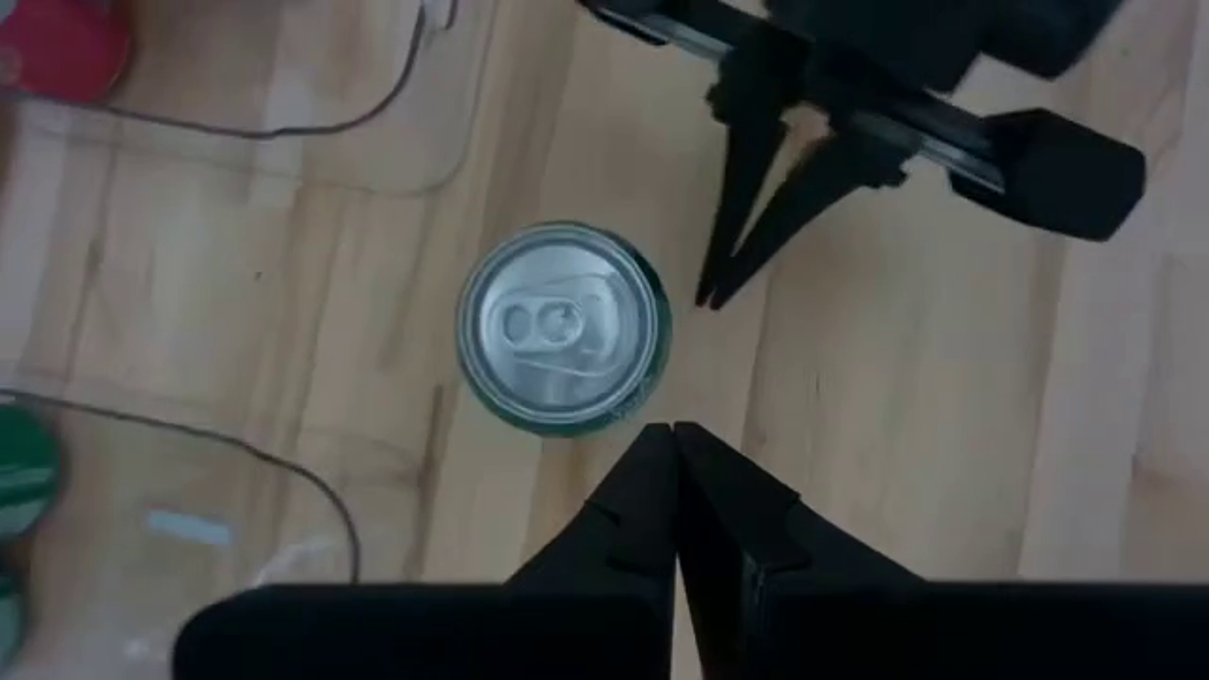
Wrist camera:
Q1. how wide the green can at (563, 314) is?
A1. 5.8 cm.

Q2. Which is the closer of the two, the red can at (65, 36) or the green can at (563, 314)?
A2. The green can.

Q3. What is the direct line distance between the red can at (65, 36) and the green can at (563, 314)?
A3. 26.5 cm.

